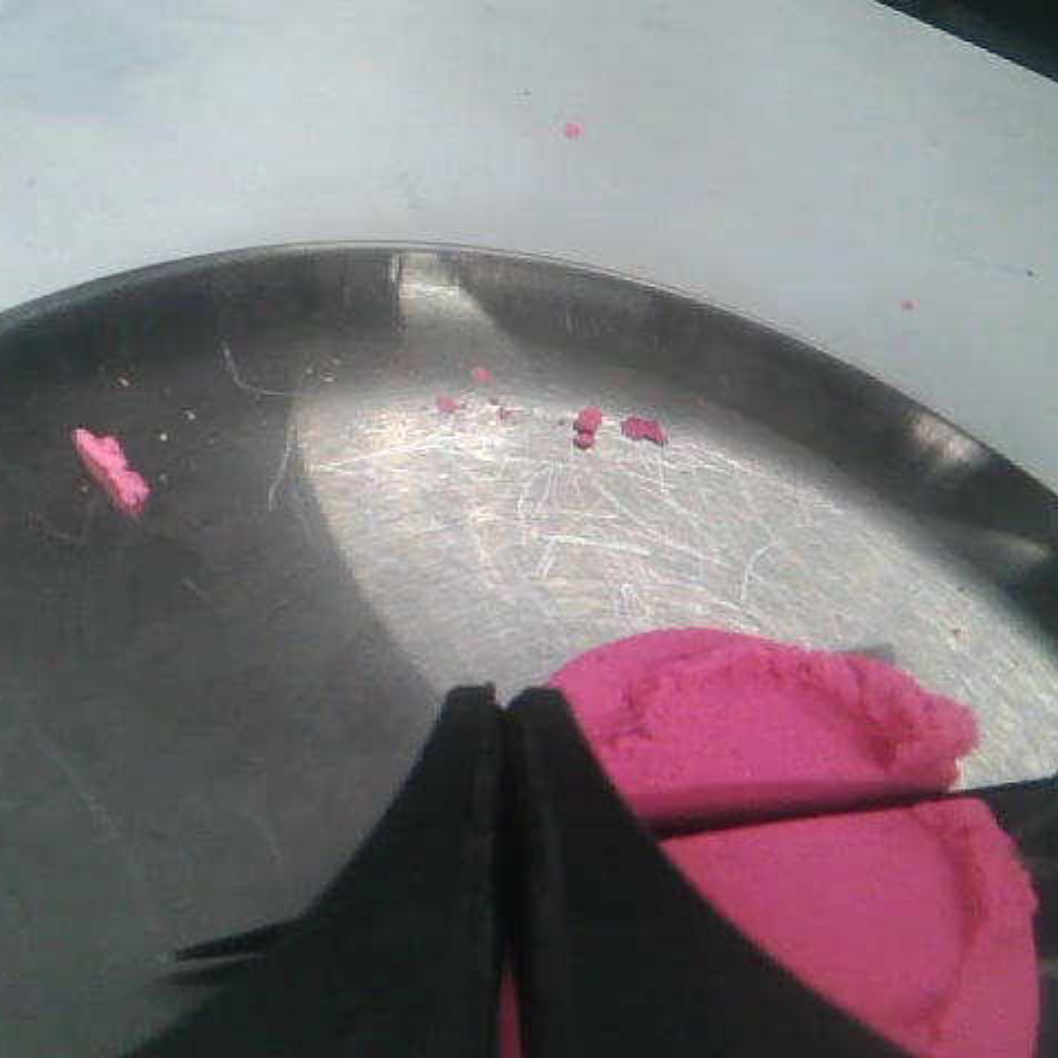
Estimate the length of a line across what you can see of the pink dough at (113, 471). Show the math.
Actual size ~ 1.6 cm
Opposite edges: (83, 427), (141, 510)
Size in the image = sqrt((141 - 83)**2 + (510 - 427)**2) = 101 px
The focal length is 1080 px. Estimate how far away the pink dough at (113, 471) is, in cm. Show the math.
Distance = focal length * actual size / size in the image = 1080 * 1.6 / 101 = 17.1 cm
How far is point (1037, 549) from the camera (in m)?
0.222
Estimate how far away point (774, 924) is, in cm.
12.0
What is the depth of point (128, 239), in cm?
20.9
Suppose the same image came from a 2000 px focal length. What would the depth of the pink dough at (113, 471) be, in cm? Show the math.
Distance = focal length * actual size / size in the image = 2000 * 1.6 / 101 = 31.7 cm
